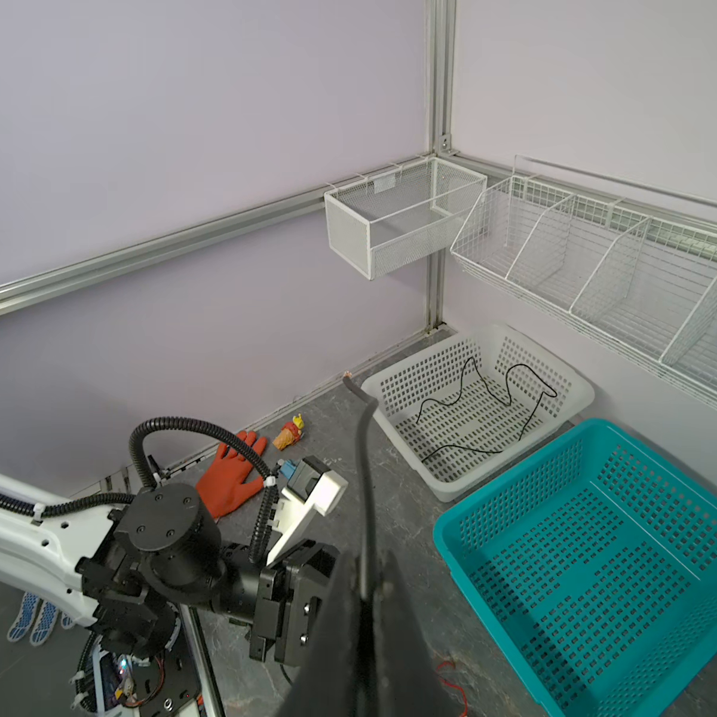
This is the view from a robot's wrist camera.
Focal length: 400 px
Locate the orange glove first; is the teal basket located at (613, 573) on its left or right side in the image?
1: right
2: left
1

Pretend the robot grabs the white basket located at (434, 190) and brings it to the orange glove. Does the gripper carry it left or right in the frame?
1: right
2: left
2

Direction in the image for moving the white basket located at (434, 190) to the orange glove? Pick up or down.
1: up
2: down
2

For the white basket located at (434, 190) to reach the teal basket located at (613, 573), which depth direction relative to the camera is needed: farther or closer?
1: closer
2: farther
1

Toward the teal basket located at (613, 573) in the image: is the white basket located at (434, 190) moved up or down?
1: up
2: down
2

